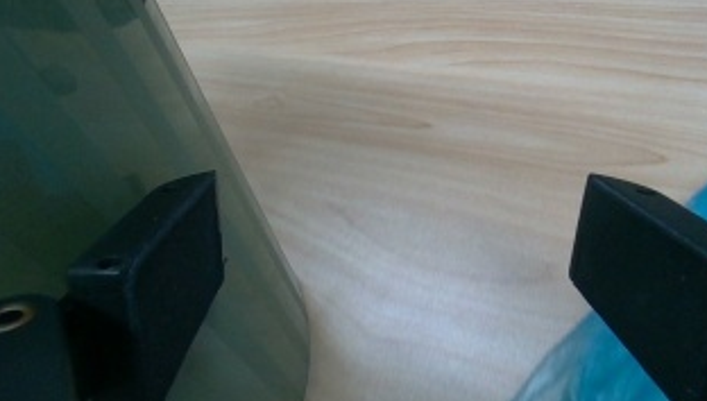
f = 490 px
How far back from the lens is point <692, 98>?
20.2 cm
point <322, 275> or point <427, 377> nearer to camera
Point <427, 377>
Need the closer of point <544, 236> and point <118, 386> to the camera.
Point <118, 386>
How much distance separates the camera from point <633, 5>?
25.0 cm
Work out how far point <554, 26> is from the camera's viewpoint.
25.8 cm
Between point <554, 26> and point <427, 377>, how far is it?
19.6 cm
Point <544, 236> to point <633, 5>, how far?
15.2 cm
